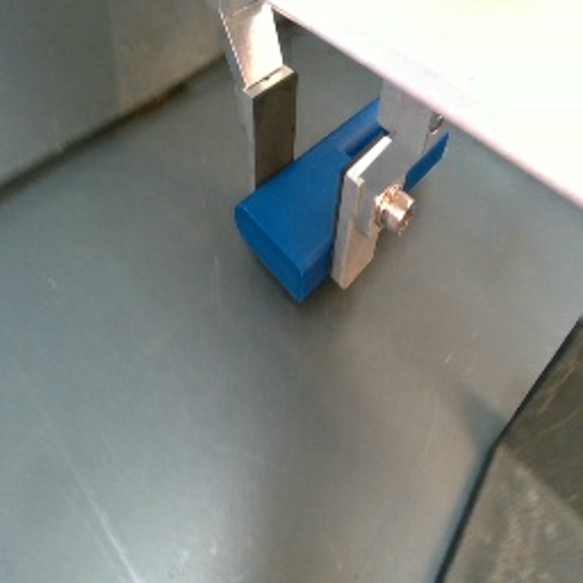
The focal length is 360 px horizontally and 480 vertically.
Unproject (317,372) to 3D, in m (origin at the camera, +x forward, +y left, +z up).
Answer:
(0.136, -0.013, -0.022)

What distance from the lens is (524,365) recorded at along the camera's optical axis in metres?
0.143

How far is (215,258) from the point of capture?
0.518 feet

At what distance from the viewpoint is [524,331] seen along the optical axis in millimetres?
150

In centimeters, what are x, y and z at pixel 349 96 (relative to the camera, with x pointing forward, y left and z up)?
(22.1, -4.0, 9.2)

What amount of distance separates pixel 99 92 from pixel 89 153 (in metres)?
0.024

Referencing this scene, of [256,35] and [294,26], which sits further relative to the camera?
[294,26]

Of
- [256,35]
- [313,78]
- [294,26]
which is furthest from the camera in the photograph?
[294,26]

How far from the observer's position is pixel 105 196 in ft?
0.562

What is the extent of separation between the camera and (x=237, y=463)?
0.120 m

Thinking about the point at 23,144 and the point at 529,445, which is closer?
the point at 529,445

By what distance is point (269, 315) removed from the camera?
0.146 m

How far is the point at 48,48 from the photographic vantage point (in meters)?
0.167

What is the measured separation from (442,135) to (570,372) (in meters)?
0.104

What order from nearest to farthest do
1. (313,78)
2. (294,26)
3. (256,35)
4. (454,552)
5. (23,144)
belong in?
(454,552), (256,35), (23,144), (313,78), (294,26)

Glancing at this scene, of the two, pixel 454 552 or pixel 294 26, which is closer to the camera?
pixel 454 552

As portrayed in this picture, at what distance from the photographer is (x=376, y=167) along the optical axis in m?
0.112

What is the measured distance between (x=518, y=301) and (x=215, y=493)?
141 millimetres

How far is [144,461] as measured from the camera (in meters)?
0.118

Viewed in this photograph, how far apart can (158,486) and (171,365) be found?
0.033 metres

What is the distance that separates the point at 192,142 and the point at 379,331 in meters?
0.124

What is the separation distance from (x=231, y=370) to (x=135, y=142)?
11.6 cm

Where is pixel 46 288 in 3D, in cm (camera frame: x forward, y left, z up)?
(14.6, 9.9, 0.2)
